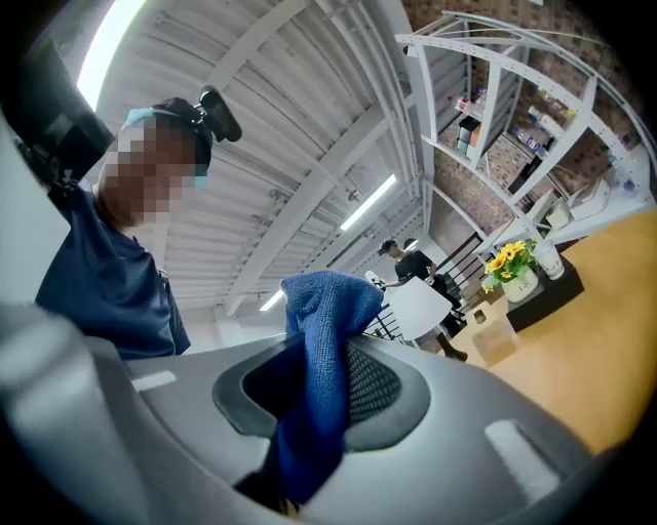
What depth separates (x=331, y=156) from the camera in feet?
5.945

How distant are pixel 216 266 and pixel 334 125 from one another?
2.802 m

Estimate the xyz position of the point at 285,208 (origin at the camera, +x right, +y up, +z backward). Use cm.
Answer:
(-59.7, 72.3, -222.7)

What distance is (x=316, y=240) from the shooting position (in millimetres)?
3448

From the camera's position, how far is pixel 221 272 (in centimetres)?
256.6

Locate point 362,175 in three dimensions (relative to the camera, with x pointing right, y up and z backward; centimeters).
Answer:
(63.7, 139.7, -245.7)

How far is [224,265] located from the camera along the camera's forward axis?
247.4cm

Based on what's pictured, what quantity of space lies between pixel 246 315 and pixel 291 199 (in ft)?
11.025

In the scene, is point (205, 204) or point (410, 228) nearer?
point (205, 204)

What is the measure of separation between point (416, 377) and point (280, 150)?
2.025 metres

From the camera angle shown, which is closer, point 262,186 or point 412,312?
point 412,312

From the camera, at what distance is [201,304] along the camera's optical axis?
2.906m

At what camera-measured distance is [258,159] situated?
1477 mm

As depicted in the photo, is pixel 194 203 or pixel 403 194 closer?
pixel 194 203

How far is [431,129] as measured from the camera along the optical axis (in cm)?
91.6

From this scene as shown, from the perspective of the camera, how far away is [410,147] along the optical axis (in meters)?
1.934

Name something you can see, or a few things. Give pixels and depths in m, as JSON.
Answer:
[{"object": "cloth", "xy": [315, 360], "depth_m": 0.086}]

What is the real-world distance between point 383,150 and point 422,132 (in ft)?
2.241
